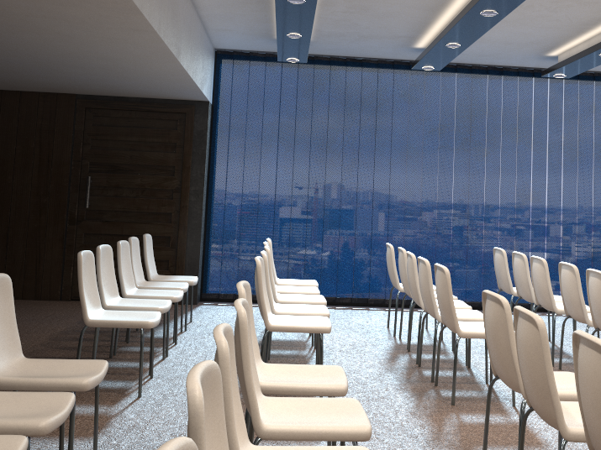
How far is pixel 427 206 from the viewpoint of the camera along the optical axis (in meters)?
9.32

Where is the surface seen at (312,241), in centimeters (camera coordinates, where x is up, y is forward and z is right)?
(-20, 930, 15)

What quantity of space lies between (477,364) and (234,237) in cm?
394

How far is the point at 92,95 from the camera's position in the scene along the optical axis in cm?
897

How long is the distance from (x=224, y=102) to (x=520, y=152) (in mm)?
3852

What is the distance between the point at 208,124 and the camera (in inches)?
358

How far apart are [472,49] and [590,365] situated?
653cm

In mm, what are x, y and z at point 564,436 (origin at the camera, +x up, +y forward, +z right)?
(-808, 2880, 1012)

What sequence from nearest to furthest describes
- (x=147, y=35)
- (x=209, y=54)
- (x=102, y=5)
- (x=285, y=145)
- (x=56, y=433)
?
(x=56, y=433), (x=102, y=5), (x=147, y=35), (x=209, y=54), (x=285, y=145)

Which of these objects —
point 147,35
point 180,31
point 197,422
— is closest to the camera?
point 197,422

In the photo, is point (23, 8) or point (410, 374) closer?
point (23, 8)

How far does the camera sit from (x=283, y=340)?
23.1 ft

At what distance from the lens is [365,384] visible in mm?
5492

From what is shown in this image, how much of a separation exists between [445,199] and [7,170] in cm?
534

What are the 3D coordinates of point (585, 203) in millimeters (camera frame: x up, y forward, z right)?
(267, 9374, 3690)

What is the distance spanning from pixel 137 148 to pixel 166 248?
1270 millimetres

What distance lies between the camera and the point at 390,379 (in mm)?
5639

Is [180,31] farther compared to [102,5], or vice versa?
[180,31]

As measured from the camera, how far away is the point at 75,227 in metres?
9.01

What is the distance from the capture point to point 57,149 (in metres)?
8.96

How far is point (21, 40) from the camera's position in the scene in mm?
5826

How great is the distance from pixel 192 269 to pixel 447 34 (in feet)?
13.9

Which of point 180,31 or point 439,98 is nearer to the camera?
point 180,31
